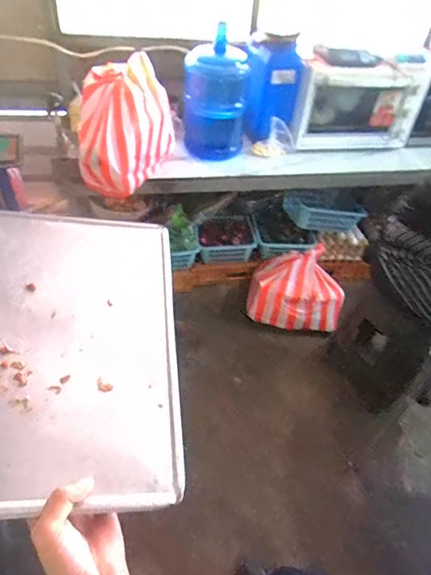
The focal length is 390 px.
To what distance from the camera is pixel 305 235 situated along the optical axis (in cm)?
203.2

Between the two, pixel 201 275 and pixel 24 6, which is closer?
pixel 24 6

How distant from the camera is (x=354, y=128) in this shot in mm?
1982

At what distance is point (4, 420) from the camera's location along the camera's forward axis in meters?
0.38

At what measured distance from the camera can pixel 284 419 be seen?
1591mm

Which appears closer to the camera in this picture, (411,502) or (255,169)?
(411,502)

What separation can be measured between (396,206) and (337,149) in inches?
19.19

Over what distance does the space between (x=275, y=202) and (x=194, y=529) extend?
1494 millimetres

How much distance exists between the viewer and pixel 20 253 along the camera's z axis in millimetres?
563

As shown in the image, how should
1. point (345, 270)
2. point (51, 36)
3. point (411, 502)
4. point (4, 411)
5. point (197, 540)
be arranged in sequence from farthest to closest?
1. point (345, 270)
2. point (51, 36)
3. point (411, 502)
4. point (197, 540)
5. point (4, 411)

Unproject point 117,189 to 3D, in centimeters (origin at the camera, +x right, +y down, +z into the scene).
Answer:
(-35.3, -35.3, 140.7)

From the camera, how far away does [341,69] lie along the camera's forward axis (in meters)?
1.71

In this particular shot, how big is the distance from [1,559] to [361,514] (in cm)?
138.1

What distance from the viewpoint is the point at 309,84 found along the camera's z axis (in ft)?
5.30

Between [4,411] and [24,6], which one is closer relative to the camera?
[4,411]

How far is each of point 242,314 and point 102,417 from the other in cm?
162.3

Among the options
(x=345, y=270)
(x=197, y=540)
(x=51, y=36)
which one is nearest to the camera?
(x=197, y=540)

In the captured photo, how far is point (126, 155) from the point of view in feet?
4.33

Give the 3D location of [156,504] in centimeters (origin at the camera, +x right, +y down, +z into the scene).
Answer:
(-5.2, 19.4, 35.0)

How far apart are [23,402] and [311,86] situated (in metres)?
1.66

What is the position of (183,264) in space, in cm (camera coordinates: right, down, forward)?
(-16.0, -11.7, 195.7)

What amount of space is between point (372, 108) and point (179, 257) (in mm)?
1163

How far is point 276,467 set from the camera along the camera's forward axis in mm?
1489
